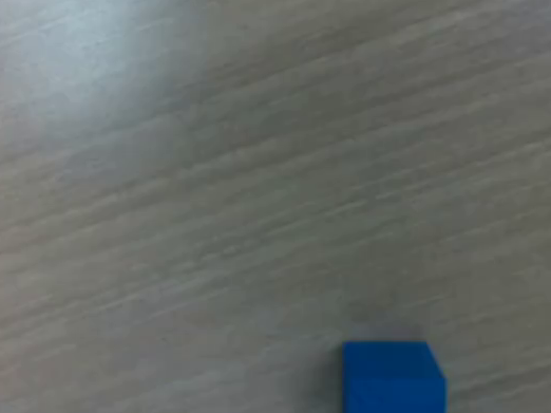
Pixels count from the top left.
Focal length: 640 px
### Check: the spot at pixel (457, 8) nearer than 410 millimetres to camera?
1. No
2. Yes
2. Yes

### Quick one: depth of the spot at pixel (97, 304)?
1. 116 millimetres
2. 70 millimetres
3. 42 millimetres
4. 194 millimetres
4. 194 millimetres

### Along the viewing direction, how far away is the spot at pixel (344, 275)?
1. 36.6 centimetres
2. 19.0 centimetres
2. 19.0 centimetres

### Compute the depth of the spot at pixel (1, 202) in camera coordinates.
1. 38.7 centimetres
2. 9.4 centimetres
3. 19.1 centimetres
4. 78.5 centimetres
3. 19.1 centimetres

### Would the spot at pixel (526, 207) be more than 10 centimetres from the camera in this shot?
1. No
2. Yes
2. Yes

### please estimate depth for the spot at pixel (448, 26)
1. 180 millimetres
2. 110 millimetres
1. 180 millimetres

